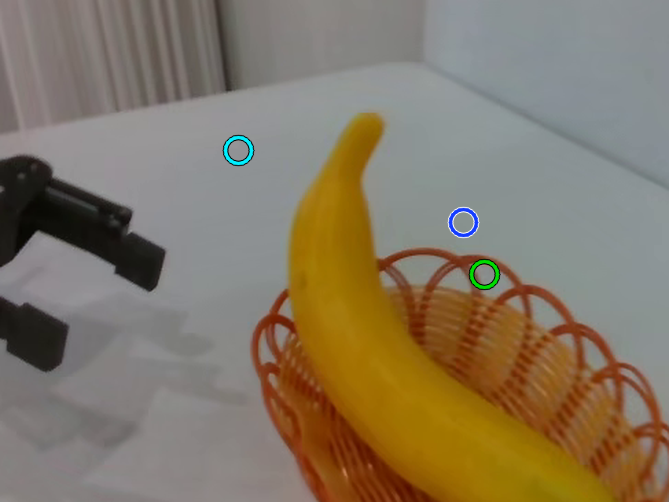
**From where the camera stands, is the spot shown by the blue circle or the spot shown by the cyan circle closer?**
the spot shown by the blue circle

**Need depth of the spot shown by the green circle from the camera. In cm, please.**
roughly 44.2 centimeters

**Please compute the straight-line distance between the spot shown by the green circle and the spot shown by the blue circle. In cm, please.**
roughly 6.0 centimeters

